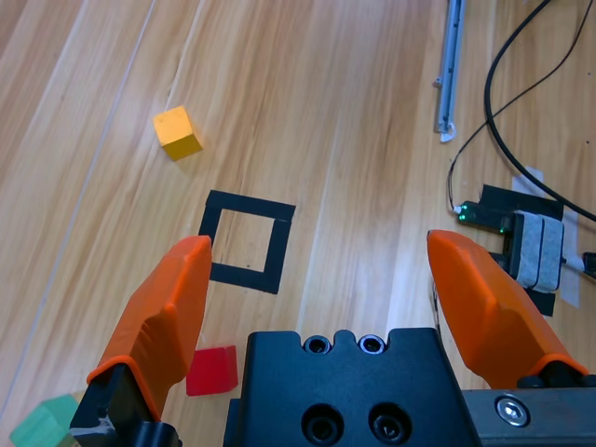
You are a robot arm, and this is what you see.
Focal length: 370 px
lens-to-point at (489, 251) distance (centimeters) ... 39.3
the point at (386, 308) z distance from camera (centimeters) ... 38.4
the point at (87, 273) z distance from camera (centimeters) ... 41.2
distance camera to the point at (459, 174) (centimeters) ... 41.7
farther from lens, the point at (529, 207) or the point at (122, 44) ... point at (122, 44)
dist the point at (255, 146) to the point at (459, 174) (centimeters) ... 23.9
the point at (255, 146) z-depth (centimeters) ... 44.0
